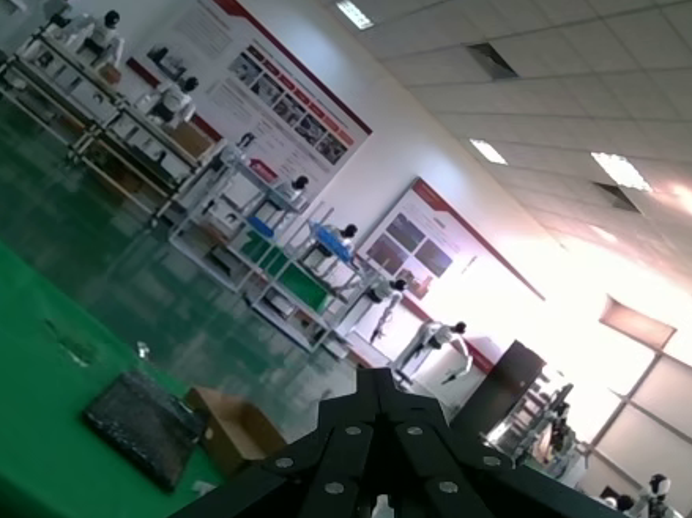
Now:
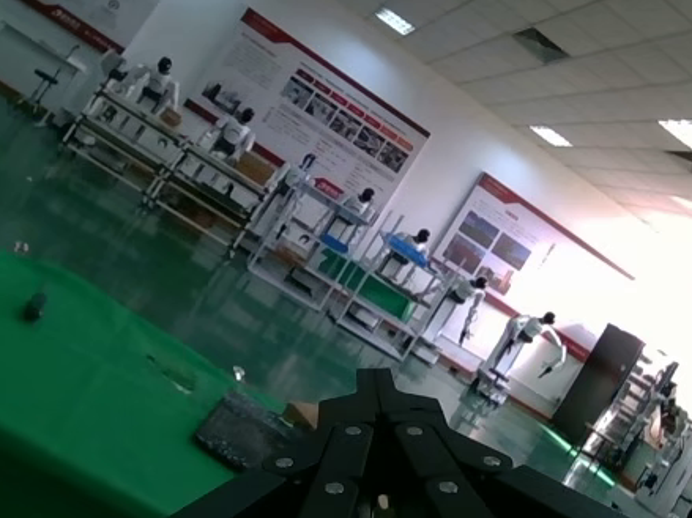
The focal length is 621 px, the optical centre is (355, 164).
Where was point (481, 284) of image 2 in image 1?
[400, 286]
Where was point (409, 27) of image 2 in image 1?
[367, 22]
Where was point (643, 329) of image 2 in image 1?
[546, 349]
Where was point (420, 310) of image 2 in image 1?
[336, 305]
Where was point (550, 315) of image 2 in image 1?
[462, 325]
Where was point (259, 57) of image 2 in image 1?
[211, 27]
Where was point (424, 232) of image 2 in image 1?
[352, 227]
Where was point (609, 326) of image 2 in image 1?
[515, 342]
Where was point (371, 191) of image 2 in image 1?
[305, 179]
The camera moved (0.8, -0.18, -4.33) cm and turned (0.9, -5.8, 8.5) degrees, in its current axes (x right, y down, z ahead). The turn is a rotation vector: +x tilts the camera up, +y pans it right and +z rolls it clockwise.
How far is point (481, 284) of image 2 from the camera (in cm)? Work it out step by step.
Same point in image 1: (400, 286)
Lens distortion: small
Corrected for the turn = (400, 286) rotated by (-0.9, 5.8, -8.5) degrees = (483, 285)
Parallax in x = 483 - 481 = 2 px, too small to triangulate
Depth by eye ≈ 770.7 cm
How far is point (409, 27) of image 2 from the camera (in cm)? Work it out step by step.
Same point in image 1: (367, 22)
Lens distortion: small
Corrected for the turn = (367, 22) rotated by (-0.9, 5.8, -8.5) degrees = (409, 27)
Parallax in x = 409 - 409 = 0 px, too small to triangulate
Depth by eye ≈ 766.2 cm
